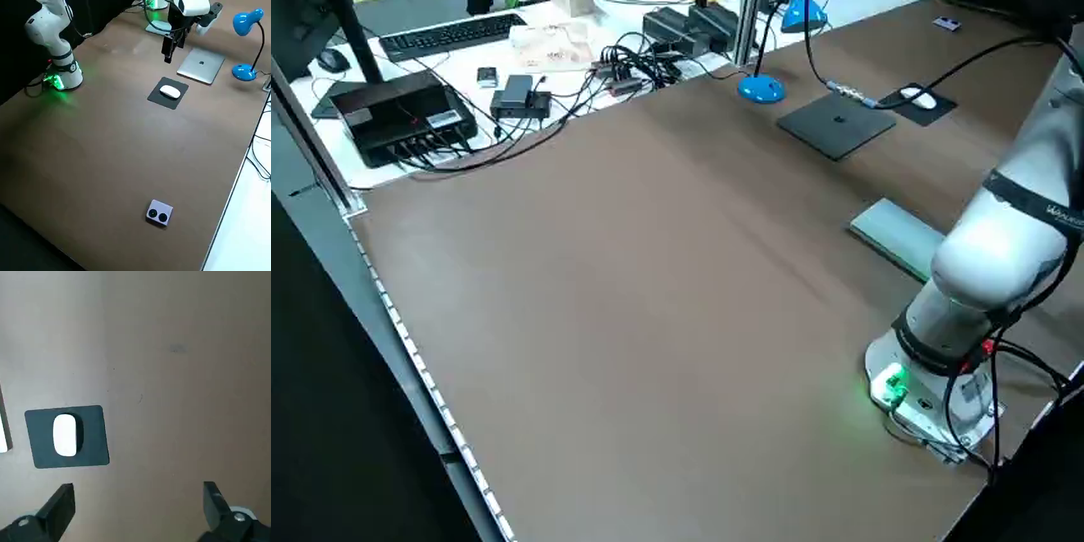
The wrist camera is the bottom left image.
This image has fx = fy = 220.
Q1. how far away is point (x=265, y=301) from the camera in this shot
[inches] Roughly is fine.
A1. 19 in.

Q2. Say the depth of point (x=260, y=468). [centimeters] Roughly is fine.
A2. 55 cm.

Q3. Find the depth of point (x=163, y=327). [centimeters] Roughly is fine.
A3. 51 cm.

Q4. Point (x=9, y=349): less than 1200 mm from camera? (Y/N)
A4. Y.

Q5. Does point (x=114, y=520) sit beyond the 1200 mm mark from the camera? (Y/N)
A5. N.

